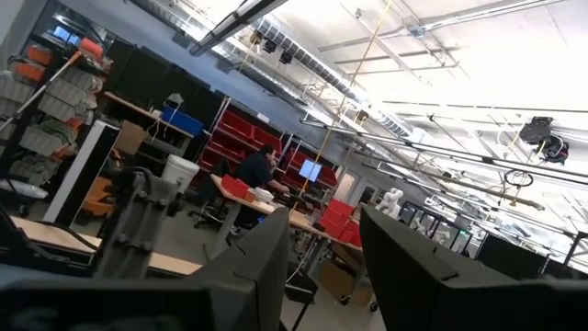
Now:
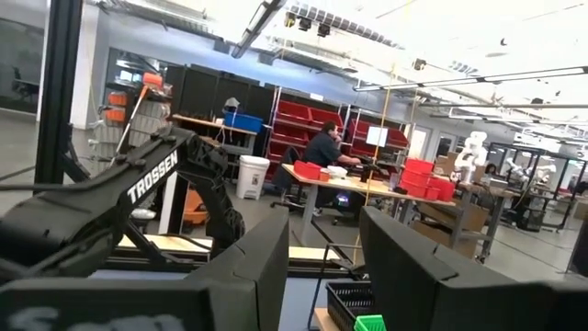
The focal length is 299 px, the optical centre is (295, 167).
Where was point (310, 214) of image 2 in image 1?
[226, 231]
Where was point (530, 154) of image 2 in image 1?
[433, 219]
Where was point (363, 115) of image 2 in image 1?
[302, 147]
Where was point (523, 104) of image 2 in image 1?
[436, 174]
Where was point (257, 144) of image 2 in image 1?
[191, 148]
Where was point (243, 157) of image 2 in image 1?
[171, 157]
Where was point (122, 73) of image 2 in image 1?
[58, 29]
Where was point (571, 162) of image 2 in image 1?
[461, 232]
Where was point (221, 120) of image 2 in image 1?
[159, 113]
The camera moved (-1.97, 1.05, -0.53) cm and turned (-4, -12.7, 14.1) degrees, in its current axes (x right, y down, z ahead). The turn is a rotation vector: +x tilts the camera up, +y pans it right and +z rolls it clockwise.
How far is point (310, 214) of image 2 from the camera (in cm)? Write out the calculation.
Match in image 1: (226, 231)
Lens distortion: small
With the camera's turn undone = (226, 231) rotated by (4, 12.7, -14.1) degrees = (308, 215)
Shift in x = 308 - 310 = -2 px, too small to triangulate
Depth by eye ≈ 291.7 cm
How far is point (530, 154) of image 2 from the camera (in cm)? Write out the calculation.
Match in image 1: (433, 219)
Lens distortion: small
With the camera's turn undone = (433, 219) rotated by (4, 12.7, -14.1) degrees = (530, 155)
Shift in y = 155 - 154 = 1 px, too small to triangulate
Depth by eye ≈ 449.6 cm
